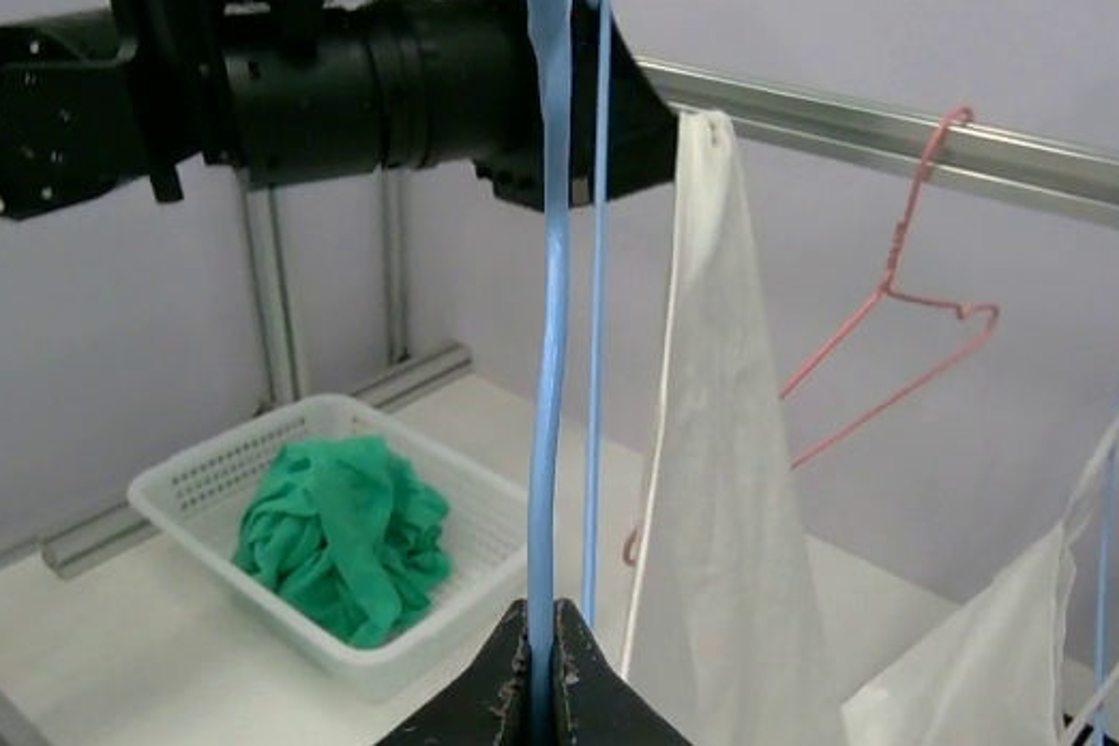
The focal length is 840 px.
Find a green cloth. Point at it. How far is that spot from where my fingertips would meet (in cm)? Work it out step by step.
Where the fingertips would meet: at (540, 612), depth ≈ 14.9 cm
Green cloth: at (339, 532), depth ≈ 73.3 cm
Ahead = object depth − fingertip depth = 73.3 − 14.9 = 58.4 cm
Right of the fingertips ≈ -19.0 cm
Down from the fingertips ≈ 1.0 cm
Total distance = √(ahead² + right² + down²) = √(58.4² + (-19.0)² + 1.0²) = 61.4 cm
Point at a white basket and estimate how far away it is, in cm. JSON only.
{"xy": [198, 496], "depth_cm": 83.9}
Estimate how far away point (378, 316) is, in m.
1.223
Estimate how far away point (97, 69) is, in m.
0.262
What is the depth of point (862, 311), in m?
0.800
